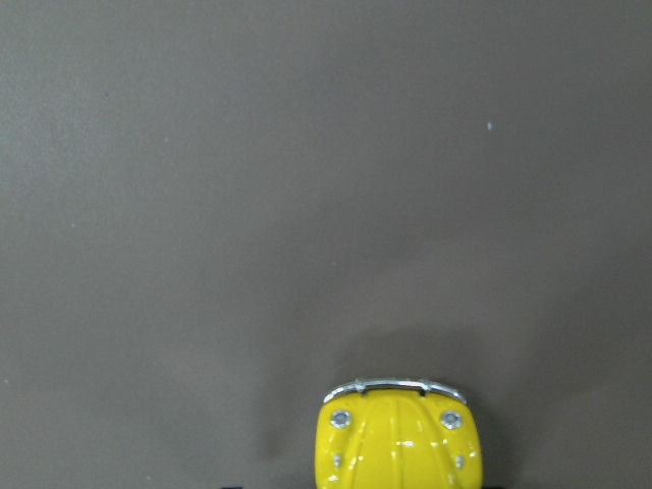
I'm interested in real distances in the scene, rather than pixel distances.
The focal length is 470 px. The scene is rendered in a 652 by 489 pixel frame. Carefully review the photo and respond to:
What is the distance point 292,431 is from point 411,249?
74 mm

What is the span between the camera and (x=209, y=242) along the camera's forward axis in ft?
0.524

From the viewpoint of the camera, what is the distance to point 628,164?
14.9 cm

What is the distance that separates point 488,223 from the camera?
15.3cm

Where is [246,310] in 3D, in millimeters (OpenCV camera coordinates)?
(-27, 22, 160)

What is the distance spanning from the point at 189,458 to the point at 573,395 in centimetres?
13.1

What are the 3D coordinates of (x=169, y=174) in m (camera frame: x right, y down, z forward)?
(-0.053, -0.024, 0.159)

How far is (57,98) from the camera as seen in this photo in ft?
0.526

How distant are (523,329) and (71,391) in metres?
0.156

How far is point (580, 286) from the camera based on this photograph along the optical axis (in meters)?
0.152

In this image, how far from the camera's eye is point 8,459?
0.556ft

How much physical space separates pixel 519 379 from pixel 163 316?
12.1 centimetres

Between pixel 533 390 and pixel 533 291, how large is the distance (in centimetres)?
3.3

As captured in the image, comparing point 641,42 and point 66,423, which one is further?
point 66,423

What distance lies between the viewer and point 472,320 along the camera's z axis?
155 mm

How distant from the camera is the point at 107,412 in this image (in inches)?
6.53

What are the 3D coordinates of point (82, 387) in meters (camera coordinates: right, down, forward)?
(-0.086, 0.050, 0.166)

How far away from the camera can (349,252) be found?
156 mm

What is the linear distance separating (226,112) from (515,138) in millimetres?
94
